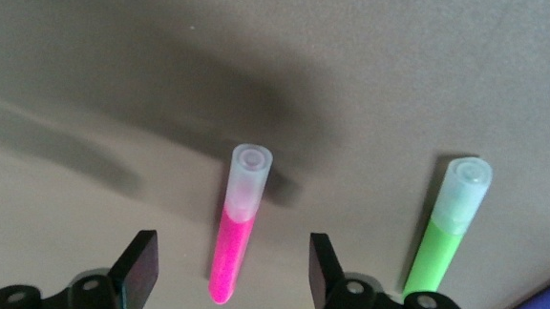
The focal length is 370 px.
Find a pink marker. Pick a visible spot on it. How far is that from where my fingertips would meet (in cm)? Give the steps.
Where the fingertips would meet: pixel (232, 263), depth ≈ 16.4 cm
Pink marker: pixel (251, 160), depth ≈ 14.3 cm
Ahead = object depth − fingertip depth = 14.3 − 16.4 = -2.1 cm
Right of the fingertips ≈ 0.9 cm
Down from the fingertips ≈ -4.8 cm
Total distance = √(ahead² + right² + down²) = √((-2.1)² + 0.9² + (-4.8)²) = 5.3 cm
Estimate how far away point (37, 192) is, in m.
0.18
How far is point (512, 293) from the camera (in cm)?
21.7
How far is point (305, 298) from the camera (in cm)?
24.0
